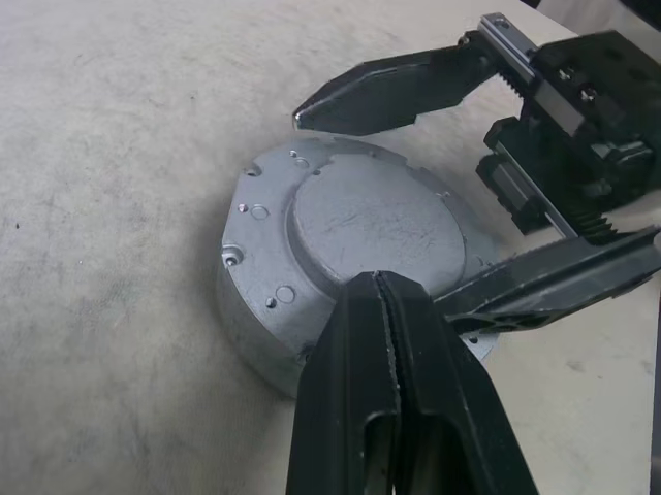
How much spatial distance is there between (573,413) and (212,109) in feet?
0.62

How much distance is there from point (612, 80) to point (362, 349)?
0.367 ft

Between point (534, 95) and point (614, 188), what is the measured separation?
0.04 meters

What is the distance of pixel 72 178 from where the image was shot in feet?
0.45

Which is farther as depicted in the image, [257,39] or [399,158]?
[257,39]

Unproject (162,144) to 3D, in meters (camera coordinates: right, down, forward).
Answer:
(-0.065, -0.041, 0.159)

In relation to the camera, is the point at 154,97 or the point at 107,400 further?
the point at 154,97

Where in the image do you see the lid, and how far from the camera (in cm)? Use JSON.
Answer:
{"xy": [372, 223], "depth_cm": 11.5}

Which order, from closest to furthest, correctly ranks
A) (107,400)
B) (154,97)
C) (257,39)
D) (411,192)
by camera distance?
(107,400), (411,192), (154,97), (257,39)

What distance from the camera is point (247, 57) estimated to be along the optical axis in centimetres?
21.9

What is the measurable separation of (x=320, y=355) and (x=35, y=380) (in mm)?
77

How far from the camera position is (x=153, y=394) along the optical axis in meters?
0.10

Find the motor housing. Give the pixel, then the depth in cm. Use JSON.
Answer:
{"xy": [249, 331], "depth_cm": 10.1}

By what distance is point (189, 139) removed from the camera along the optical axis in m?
0.17

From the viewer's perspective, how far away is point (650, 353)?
17.8cm

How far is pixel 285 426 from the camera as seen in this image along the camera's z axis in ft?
0.36

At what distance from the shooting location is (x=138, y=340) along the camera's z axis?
11.1 cm

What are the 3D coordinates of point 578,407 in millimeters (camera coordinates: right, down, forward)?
(92, 59, 149)

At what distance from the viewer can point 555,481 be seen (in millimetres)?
129
